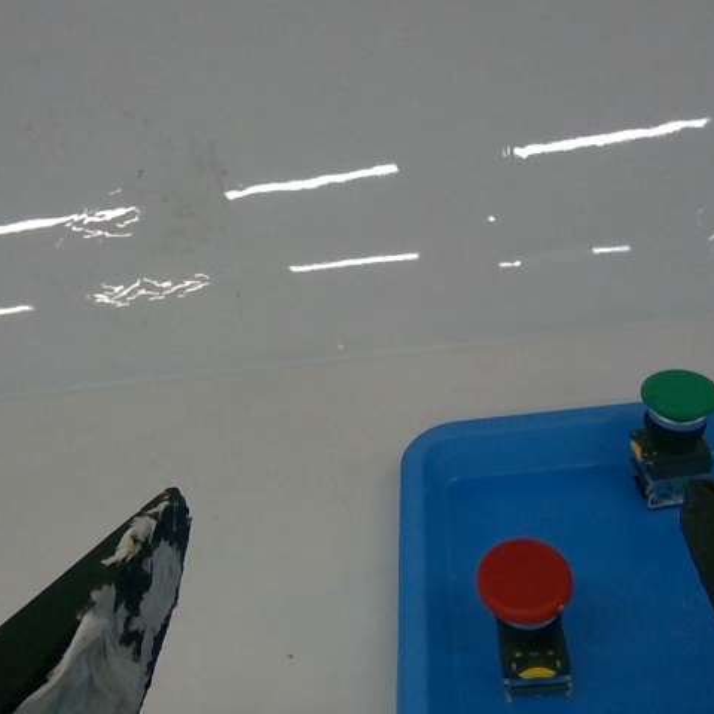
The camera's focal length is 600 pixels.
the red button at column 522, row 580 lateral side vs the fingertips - Right.
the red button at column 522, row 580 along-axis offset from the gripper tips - 8.5 centimetres.
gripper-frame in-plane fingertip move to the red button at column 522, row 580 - 4.7 centimetres to the right and 12.3 centimetres down.
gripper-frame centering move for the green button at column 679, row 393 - 14.6 centimetres to the right and 9.9 centimetres down.
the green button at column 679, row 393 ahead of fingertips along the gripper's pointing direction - 18.4 centimetres.
